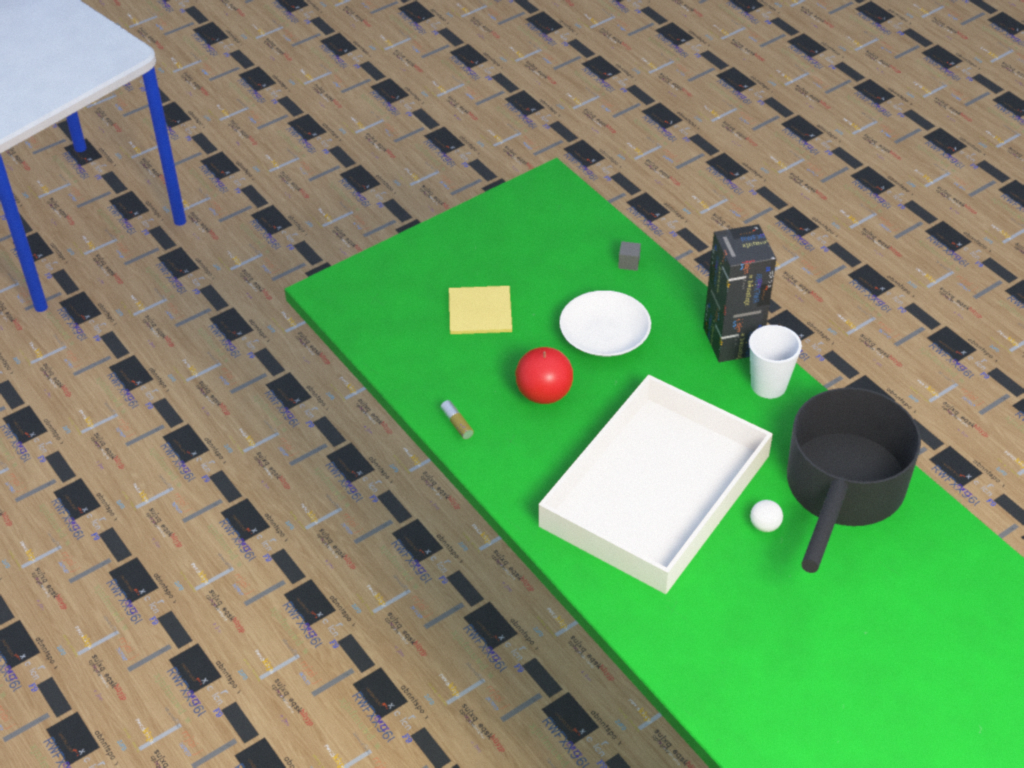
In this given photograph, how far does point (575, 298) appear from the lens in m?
2.461

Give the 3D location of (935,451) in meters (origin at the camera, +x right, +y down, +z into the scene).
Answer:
(0.839, 0.134, 3.226)

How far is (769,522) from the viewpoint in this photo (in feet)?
7.109

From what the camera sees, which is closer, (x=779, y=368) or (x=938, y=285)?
(x=779, y=368)

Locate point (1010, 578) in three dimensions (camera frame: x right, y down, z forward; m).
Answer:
(0.655, 0.256, 2.141)

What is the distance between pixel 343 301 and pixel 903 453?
867mm

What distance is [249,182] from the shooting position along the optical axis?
3.795 meters

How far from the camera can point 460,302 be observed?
248.8 centimetres

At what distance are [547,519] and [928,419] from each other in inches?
53.59

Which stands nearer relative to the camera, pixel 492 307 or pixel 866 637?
pixel 866 637

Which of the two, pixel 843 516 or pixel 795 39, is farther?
pixel 795 39

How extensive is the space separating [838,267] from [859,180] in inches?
12.00

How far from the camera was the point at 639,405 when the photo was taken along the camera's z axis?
7.656 feet

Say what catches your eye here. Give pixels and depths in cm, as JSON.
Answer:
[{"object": "tray", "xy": [655, 483], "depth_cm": 225.0}, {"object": "tile", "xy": [480, 310], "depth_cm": 247.6}]

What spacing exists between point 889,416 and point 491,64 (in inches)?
83.12

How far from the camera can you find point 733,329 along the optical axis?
236.0 centimetres

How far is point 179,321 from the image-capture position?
3490mm

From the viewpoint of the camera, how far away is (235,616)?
297.7cm
